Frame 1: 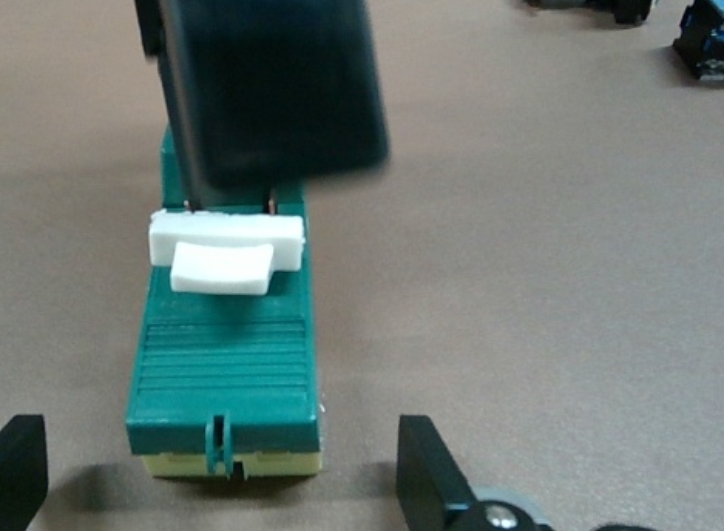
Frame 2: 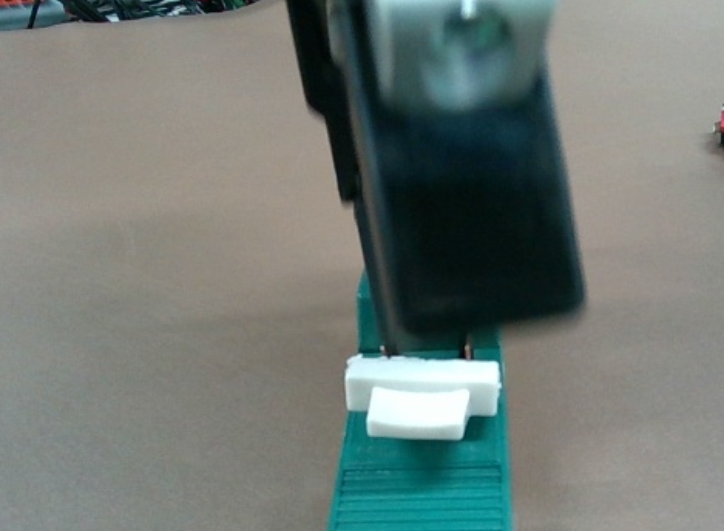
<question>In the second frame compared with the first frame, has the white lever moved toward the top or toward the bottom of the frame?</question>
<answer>toward the bottom</answer>
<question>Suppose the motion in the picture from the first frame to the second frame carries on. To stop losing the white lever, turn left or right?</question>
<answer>right</answer>
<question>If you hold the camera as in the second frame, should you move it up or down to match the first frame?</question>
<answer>down</answer>
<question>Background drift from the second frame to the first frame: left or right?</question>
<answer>left</answer>
